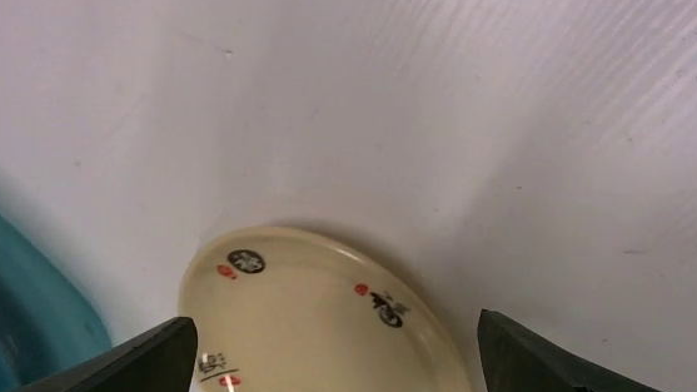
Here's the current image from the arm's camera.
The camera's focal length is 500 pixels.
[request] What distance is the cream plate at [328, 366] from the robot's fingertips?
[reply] Around 87 mm to the cream plate.
